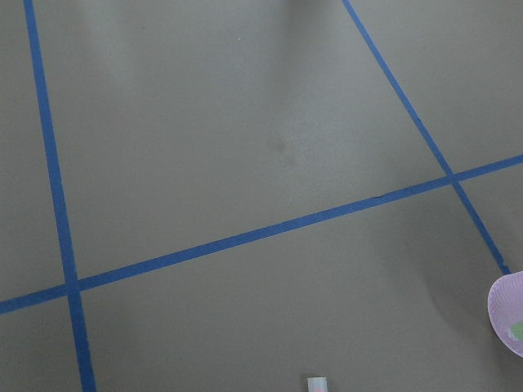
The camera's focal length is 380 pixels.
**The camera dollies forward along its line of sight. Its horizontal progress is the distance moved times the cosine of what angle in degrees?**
64

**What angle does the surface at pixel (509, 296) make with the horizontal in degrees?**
24

